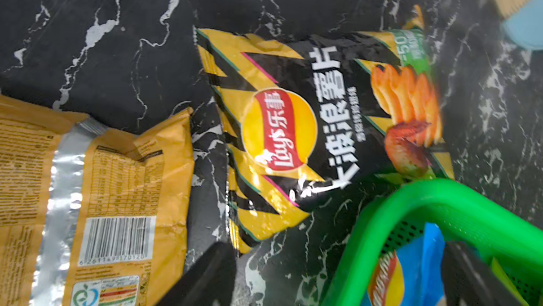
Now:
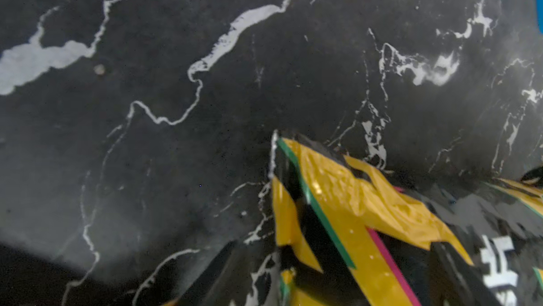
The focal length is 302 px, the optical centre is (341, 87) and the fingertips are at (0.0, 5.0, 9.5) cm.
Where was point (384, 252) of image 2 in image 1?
[250, 60]
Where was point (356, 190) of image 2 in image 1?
[235, 39]
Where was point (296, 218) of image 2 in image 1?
[213, 60]
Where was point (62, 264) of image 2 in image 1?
[133, 110]
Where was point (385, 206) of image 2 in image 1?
[251, 43]
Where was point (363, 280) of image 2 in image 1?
[244, 74]
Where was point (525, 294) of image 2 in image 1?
[348, 72]
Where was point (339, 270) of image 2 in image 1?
[232, 73]
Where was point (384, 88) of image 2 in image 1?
[274, 2]
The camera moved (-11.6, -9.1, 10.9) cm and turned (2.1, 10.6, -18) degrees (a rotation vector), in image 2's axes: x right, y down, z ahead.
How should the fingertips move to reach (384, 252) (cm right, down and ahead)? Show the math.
In image 1: (250, 60)
Lens distortion: small
Corrected for the turn = (250, 60) rotated by (-2.1, -10.6, 18) degrees = (199, 32)
Disparity in y = 32 − 252 = -220 px
Pixels from centre = 32 − 87 = -55 px
Depth = (focal length × move down − pixels from centre × move ahead) ÷ disparity = (302 × (-9.1) − (-55) × 10.9) ÷ (-220) = (-2748.2 − (-599.5)) ÷ (-220) = -2148.7 ÷ (-220) = 9.8 cm
Right of the camera ≈ 1.4 cm
Down from the camera ≈ 5.0 cm
Offset = (right, down, depth) − fingertips = (1.4, 5.0, 9.8) − (0.0, 5.0, 9.5) = (1.4, 0.0, 0.3) cm
Between the fingers? yes
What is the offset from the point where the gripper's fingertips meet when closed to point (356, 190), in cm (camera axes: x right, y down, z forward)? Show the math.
In image 1: (235, 39)
Lens distortion: small
Corrected for the turn = (235, 39) rotated by (-2.1, -10.6, 18) degrees = (190, 5)
Disparity in y = 5 − 190 = -185 px
Pixels from centre = 5 − 87 = -82 px
Depth = (focal length × move down − pixels from centre × move ahead) ÷ disparity = (302 × (-9.1) − (-82) × 10.9) ÷ (-185) = (-2748.2 − (-893.8)) ÷ (-185) = -1854.4 ÷ (-185) = 10.0 cm
Right of the camera ≈ 0.5 cm
Down from the camera ≈ 3.2 cm
Offset = (right, down, depth) − fingertips = (0.5, 3.2, 10.0) − (0.0, 5.0, 9.5) = (0.5, -1.8, 0.5) cm
Between the fingers? maybe
